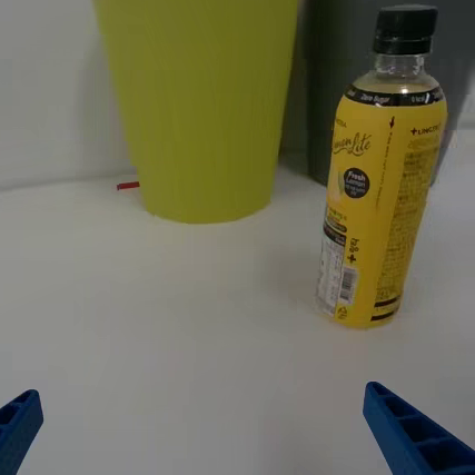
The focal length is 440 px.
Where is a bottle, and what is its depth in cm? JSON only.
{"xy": [386, 137], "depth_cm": 24.3}
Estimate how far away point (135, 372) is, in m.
0.301
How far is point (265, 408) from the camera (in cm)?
26.7
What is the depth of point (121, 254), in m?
0.430
